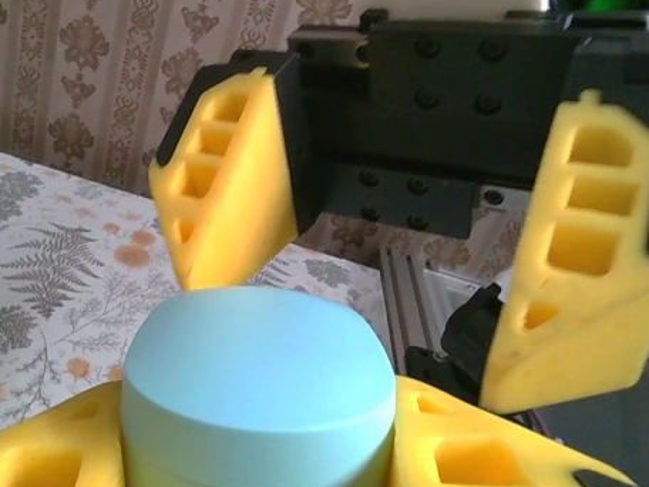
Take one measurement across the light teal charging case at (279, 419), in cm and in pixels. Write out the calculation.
Actual size ≈ 3.5 cm
Edge pixels: (121, 419), (393, 419)
Size in the image = 393 − 121 = 272 px
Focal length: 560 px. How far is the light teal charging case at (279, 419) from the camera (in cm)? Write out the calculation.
Depth = focal length × actual size ÷ size in the image = 560 × 3.5 ÷ 272 = 7.2 cm
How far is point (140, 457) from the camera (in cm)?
6.8
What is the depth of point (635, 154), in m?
0.104
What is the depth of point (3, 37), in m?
0.738
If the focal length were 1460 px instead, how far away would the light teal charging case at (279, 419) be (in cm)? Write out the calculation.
Depth = focal length × actual size ÷ size in the image = 1460 × 3.5 ÷ 272 = 18.8 cm
